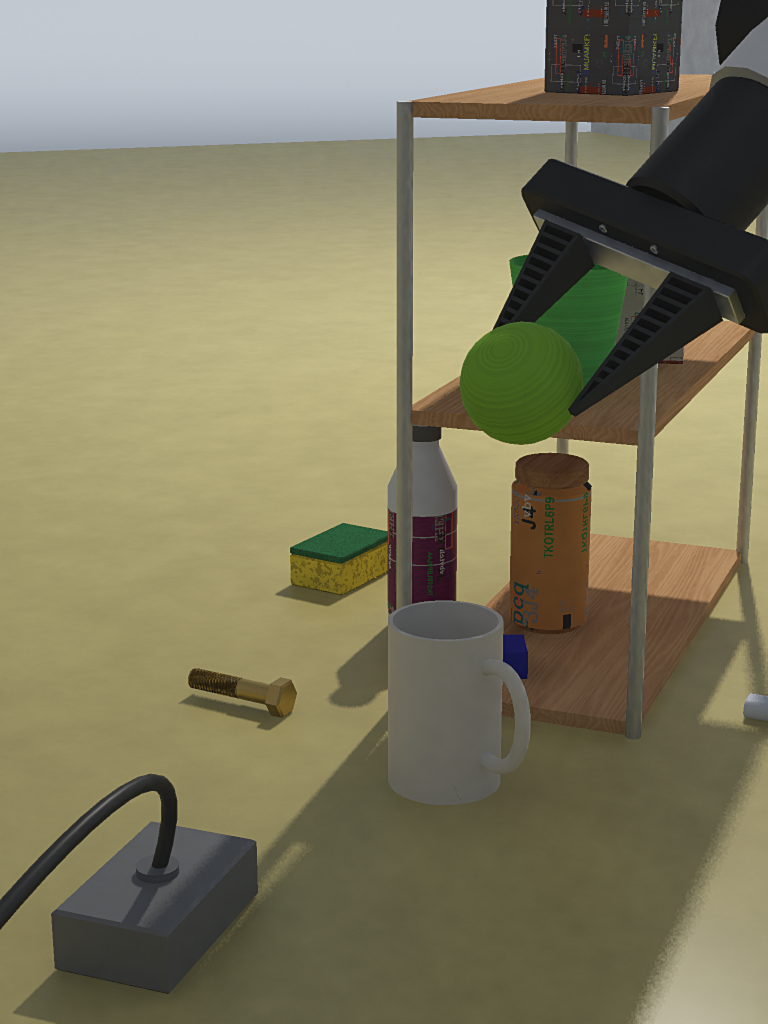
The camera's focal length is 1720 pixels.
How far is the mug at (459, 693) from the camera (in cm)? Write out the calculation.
Physical span ≈ 13.5 cm
Opposite edges: (459, 601), (459, 804)
Span in the image = 804 - 601 = 203 px
Depth = focal length × physical span / span in the image = 1720 × 13.5 / 203 = 114.4 cm
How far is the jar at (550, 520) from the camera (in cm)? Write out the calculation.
Physical span ≈ 14.4 cm
Opposite edges: (548, 633), (552, 453)
Span in the image = √((552 - 548)² + (633 - 453)²) = 180 px
Depth = focal length × physical span / span in the image = 1720 × 14.4 / 180 = 137.6 cm
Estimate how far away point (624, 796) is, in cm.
113.6
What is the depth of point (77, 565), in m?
1.590
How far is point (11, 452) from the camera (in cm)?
197.4
